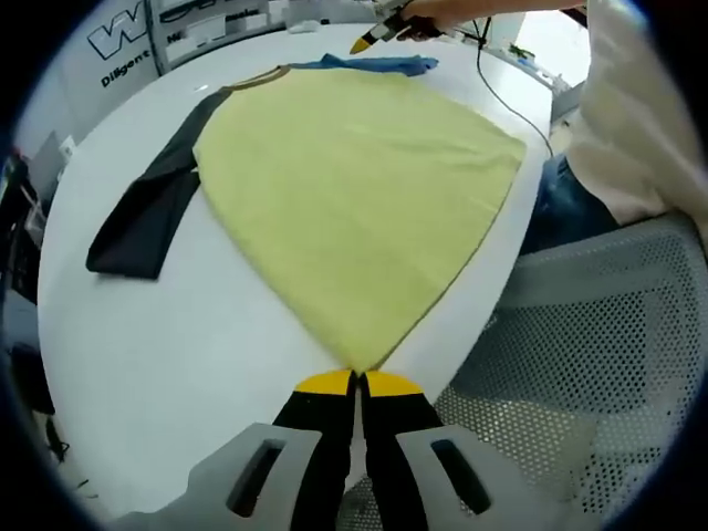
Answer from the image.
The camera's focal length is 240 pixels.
The photo places point 467,271 at a depth of 16.1 cm.
The photo places point 183,261 at a depth of 14.1 cm.
The photo places point 522,214 at a depth of 19.7 cm.
The photo places point 226,337 at a depth of 12.4 cm.
The photo places point 190,352 at a depth of 11.6 cm.
The photo places point 215,345 at a depth of 12.1 cm.
